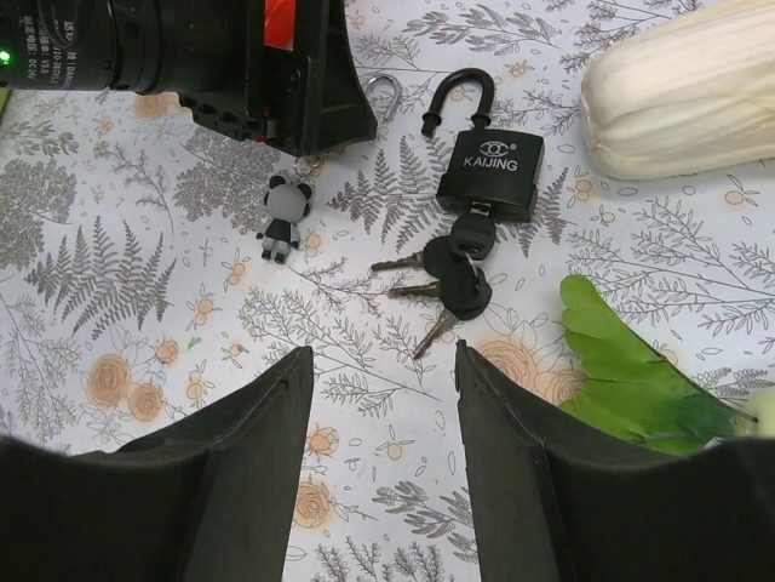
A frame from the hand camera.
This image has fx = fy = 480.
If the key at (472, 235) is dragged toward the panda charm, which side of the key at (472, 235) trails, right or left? Right
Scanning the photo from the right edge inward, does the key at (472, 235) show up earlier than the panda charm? Yes
